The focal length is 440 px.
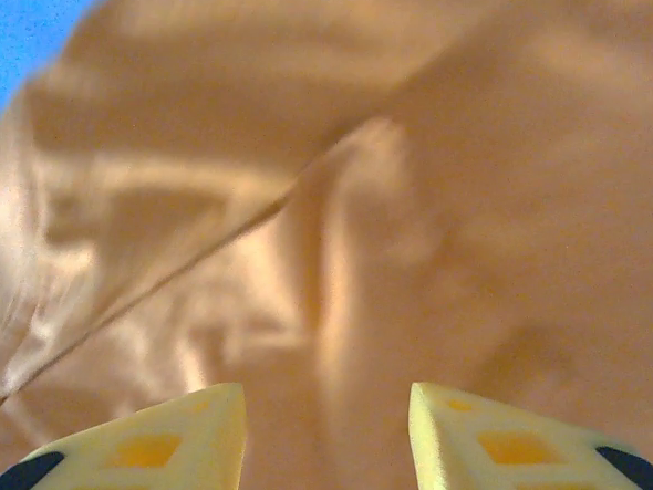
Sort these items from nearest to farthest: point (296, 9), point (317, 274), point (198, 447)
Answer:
point (198, 447), point (296, 9), point (317, 274)

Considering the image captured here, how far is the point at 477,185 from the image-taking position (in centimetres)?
15.9

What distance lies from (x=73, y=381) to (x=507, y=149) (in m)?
0.19

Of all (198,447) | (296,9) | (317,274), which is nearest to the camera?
(198,447)

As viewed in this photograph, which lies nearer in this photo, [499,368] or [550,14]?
[550,14]

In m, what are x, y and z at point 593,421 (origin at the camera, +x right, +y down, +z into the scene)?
(0.114, 0.075, 0.184)

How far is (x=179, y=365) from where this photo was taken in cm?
17.7

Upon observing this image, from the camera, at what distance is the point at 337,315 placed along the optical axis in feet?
0.56

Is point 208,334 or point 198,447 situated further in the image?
point 208,334

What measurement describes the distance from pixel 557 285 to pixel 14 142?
21.0 cm

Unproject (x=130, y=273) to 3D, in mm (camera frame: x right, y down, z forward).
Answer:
(-76, 11, 167)

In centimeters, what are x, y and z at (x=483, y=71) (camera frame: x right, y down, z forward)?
(5.4, -6.0, 14.9)

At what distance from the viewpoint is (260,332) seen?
0.17 metres

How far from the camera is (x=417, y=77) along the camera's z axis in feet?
0.49

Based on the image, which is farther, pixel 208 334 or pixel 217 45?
pixel 208 334

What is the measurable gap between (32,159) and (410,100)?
13.8cm

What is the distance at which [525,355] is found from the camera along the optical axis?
17.6 cm

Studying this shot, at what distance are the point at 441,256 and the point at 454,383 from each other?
2.18 inches

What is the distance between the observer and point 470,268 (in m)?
0.17

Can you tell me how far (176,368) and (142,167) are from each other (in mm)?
82

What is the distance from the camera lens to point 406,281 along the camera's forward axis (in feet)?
0.55

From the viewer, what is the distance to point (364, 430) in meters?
0.18
